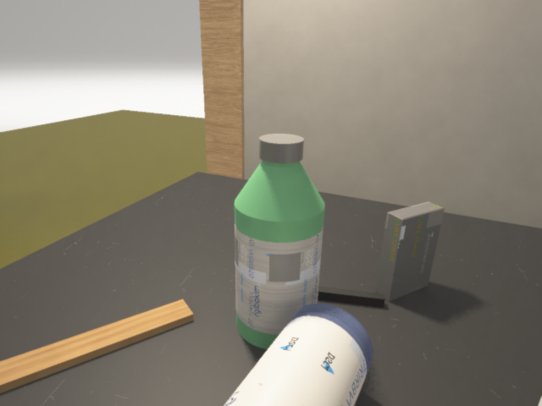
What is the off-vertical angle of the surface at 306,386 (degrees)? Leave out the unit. 68
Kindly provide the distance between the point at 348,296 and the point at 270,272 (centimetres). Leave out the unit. 11
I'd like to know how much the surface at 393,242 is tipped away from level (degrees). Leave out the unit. 90
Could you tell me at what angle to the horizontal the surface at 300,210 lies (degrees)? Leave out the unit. 57
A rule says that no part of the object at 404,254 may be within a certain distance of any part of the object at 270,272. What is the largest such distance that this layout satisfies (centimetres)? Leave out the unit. 7
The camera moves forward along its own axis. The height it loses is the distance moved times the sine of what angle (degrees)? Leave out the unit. 23
